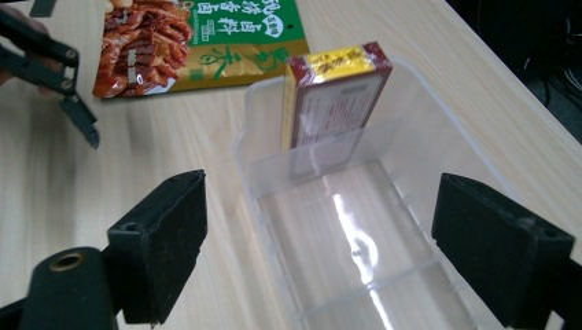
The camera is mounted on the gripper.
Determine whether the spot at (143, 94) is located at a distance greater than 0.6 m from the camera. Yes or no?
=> No.
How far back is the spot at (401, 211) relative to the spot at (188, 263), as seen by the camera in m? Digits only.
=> 0.182
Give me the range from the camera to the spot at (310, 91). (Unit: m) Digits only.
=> 0.169
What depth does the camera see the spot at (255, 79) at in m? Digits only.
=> 0.324
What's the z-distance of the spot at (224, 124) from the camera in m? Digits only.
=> 0.298
